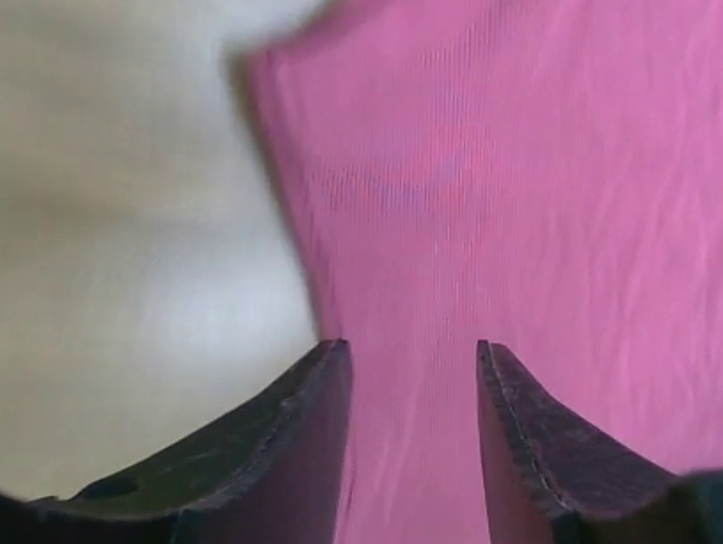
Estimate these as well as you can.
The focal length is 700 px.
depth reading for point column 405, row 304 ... 9.3 inches
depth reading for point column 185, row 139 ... 7.4 inches
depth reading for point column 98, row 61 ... 6.8 inches
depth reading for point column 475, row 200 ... 9.2 inches
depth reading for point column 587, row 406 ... 11.6 inches
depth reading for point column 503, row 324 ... 10.1 inches
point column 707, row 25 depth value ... 10.1 inches
